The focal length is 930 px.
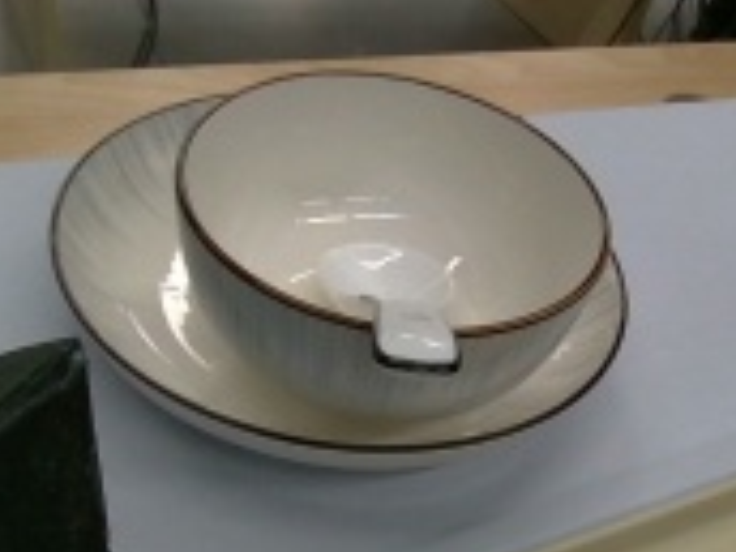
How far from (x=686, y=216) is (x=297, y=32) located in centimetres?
164.5

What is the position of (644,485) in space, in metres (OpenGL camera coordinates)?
(0.086, -0.065, -0.279)

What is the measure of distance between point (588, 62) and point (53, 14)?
1.27 metres

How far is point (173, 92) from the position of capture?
45.6 centimetres

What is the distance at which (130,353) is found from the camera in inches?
10.29

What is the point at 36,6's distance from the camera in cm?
162.6

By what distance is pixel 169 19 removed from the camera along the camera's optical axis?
1911mm

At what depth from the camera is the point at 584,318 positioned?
0.30 metres

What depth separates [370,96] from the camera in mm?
292

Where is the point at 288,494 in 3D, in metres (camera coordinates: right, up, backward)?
(-0.021, -0.061, -0.257)

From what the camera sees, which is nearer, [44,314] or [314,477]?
[314,477]

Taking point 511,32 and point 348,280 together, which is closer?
point 348,280

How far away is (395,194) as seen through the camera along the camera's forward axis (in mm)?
299

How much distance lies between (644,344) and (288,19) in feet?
5.81

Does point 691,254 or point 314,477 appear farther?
point 691,254

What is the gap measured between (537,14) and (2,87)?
194.3cm

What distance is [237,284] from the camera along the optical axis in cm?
21.9

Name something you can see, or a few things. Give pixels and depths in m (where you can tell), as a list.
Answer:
- plate (117, 301): 0.283 m
- bowl (391, 233): 0.299 m
- spoon (408, 310)
